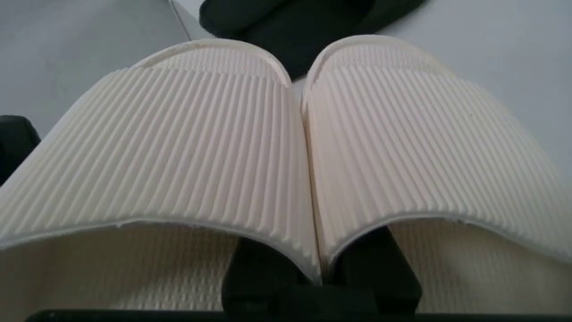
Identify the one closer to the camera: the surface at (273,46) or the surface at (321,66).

The surface at (321,66), it seems.

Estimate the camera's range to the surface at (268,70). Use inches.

I'd estimate 6.4 inches.

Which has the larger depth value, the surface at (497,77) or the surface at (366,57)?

The surface at (497,77) is farther.

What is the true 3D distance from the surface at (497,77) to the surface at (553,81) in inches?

I get 2.1 inches.

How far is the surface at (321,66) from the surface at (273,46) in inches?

Roughly 6.1 inches.

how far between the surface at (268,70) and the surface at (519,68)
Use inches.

~11.2 inches

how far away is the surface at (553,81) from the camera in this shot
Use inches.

The depth is 11.3 inches.

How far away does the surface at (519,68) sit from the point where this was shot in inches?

11.6 inches, roughly.

